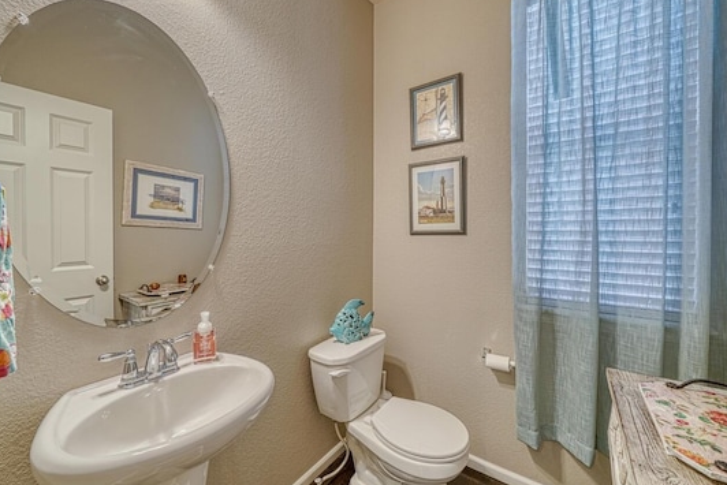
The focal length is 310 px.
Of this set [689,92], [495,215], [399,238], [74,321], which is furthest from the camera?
[399,238]

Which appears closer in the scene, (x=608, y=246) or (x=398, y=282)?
(x=608, y=246)

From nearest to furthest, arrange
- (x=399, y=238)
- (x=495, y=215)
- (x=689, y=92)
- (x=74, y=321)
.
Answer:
1. (x=74, y=321)
2. (x=689, y=92)
3. (x=495, y=215)
4. (x=399, y=238)

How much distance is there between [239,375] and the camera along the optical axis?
1059mm

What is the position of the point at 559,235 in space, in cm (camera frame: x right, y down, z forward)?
(85, -3, 138)

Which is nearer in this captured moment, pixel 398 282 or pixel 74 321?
pixel 74 321

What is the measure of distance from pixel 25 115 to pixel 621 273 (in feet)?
6.54

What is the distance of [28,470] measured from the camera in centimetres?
78

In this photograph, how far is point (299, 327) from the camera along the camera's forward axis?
1.50 meters

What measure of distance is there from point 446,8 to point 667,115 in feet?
3.81

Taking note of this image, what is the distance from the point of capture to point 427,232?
1771mm

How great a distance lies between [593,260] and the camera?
4.24 ft

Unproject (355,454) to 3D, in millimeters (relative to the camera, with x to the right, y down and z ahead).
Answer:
(-38, 1001, 1534)

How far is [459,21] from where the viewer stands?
64.1 inches

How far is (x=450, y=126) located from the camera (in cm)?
166

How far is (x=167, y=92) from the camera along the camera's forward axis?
3.36ft

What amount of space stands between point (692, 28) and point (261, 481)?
2390mm

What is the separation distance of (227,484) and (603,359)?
1.57 m

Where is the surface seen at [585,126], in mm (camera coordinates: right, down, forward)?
(906, -479, 1285)

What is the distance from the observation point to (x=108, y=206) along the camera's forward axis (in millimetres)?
921

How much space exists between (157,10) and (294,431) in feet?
5.70

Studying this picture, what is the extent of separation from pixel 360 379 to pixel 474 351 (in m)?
0.62

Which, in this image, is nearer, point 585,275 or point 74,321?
point 74,321
